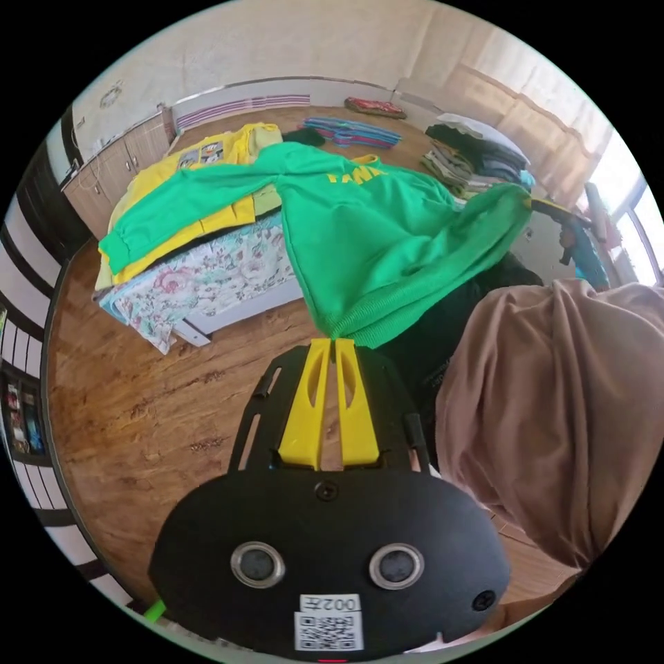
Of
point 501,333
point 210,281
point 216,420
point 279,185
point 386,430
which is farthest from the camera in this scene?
point 216,420

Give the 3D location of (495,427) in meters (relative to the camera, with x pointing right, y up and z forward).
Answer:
(0.152, -0.086, 0.134)

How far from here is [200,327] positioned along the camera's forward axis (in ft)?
2.117

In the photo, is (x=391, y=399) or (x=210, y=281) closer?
(x=391, y=399)

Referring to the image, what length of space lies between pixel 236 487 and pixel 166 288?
1.713 ft

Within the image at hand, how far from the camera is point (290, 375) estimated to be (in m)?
0.091

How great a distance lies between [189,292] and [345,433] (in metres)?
0.538

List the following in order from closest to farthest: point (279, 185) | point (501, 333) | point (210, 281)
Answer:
1. point (501, 333)
2. point (279, 185)
3. point (210, 281)

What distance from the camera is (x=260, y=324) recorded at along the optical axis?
80.8 centimetres

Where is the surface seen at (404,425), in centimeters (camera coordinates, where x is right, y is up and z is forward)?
(2.8, -3.5, 7.0)

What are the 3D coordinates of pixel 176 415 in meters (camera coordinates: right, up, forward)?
(-0.680, -0.336, 0.630)

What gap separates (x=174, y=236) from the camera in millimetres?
284

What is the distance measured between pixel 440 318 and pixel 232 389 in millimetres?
762

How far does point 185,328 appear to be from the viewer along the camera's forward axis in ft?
1.897

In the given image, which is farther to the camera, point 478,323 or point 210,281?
point 210,281

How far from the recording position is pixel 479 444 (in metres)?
0.147

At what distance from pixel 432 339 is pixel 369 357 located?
14.2 centimetres

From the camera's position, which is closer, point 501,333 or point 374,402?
point 374,402

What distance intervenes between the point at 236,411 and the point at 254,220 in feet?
2.180

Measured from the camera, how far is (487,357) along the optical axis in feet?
0.538

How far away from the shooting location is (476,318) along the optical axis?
190mm

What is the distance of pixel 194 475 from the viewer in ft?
1.822

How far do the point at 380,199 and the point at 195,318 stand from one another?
26.61 inches
